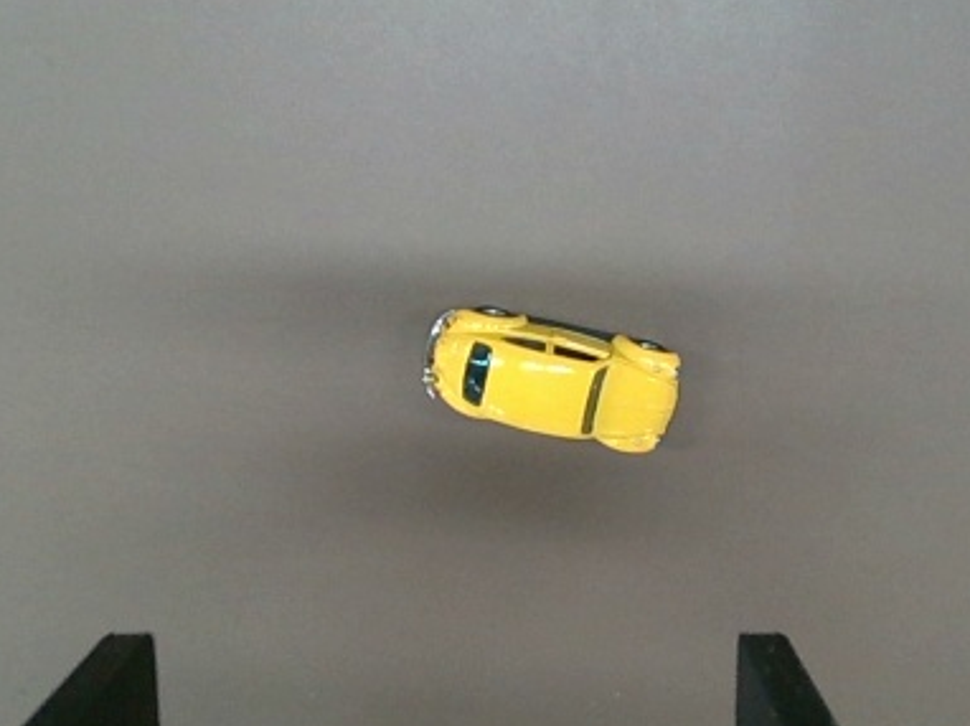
[INFO] the car grasp width (inches): 1.9
[INFO] the car max extent (inches): 4.2
[INFO] the car camera depth (inches): 15.8
